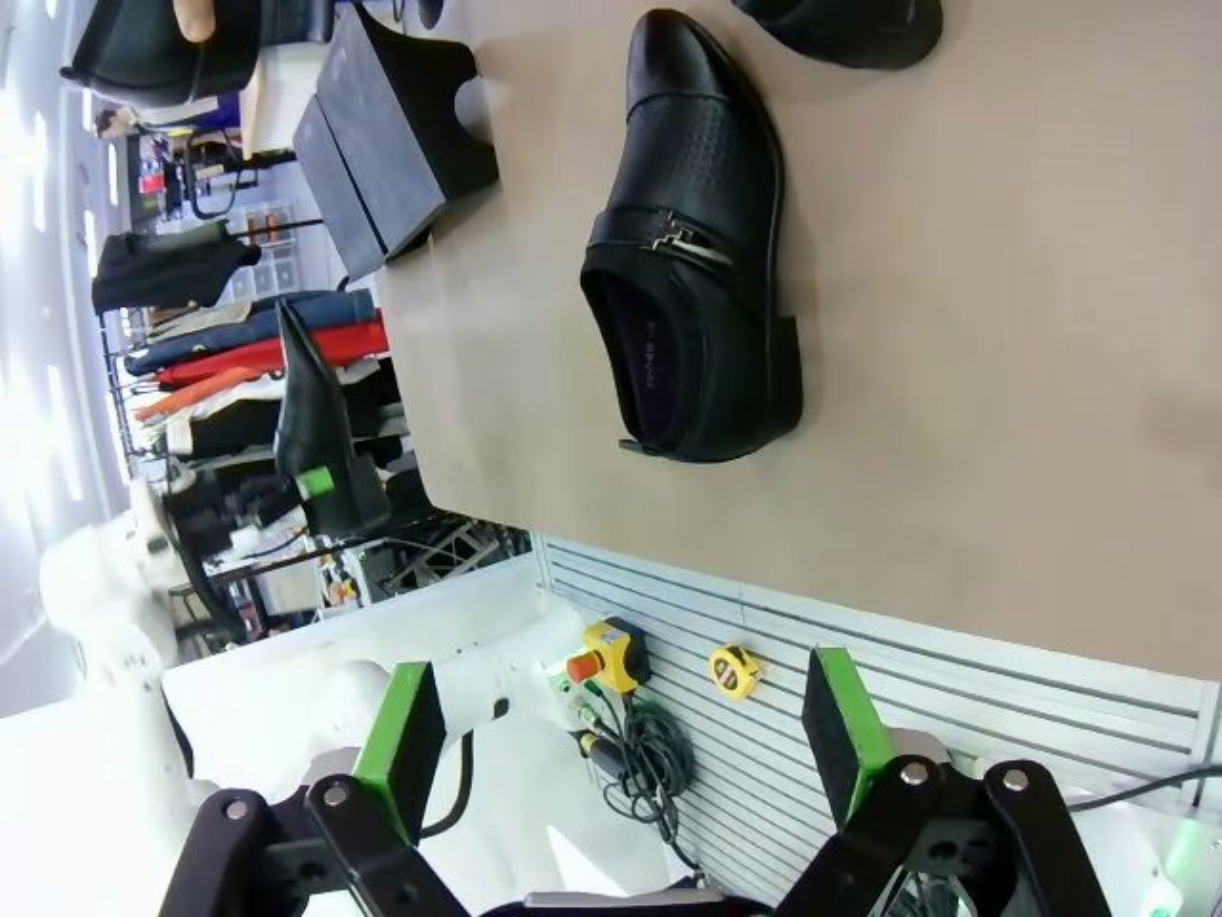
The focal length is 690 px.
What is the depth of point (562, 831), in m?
1.158
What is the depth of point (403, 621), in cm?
208.6
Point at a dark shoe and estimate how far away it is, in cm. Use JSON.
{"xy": [680, 256], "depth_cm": 33.8}
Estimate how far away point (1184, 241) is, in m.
0.189
